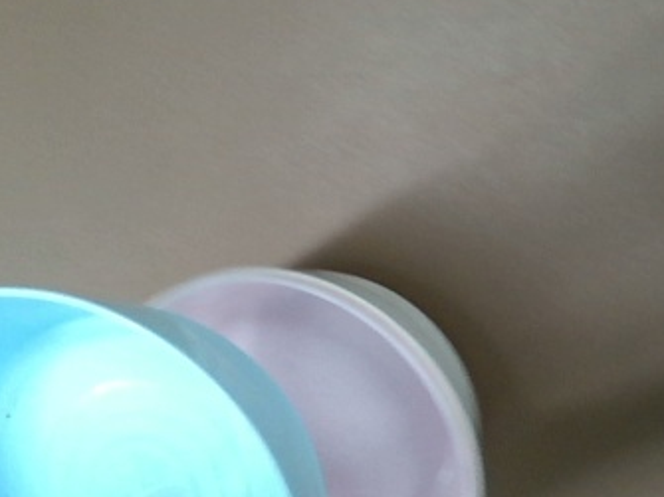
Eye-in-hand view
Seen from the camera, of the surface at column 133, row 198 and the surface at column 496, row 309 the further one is the surface at column 133, row 198.
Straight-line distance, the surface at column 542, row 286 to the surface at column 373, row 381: 0.06 metres.
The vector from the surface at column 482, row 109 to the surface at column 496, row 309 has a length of 0.06 metres.
